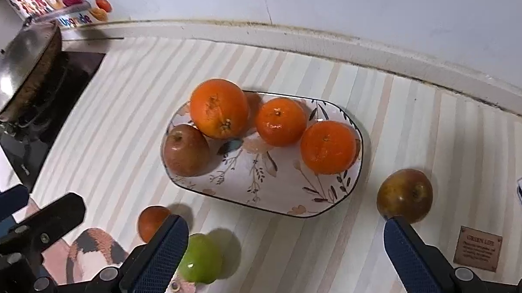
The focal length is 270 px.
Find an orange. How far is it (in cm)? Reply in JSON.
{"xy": [329, 144], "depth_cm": 28.8}
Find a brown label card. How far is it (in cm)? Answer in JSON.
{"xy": [478, 248], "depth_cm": 25.7}
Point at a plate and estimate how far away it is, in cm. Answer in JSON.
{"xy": [254, 174], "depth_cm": 34.0}
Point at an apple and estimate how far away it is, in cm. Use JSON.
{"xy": [403, 195], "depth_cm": 25.5}
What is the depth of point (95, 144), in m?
0.418
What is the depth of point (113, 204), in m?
0.359
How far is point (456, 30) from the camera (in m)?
0.276
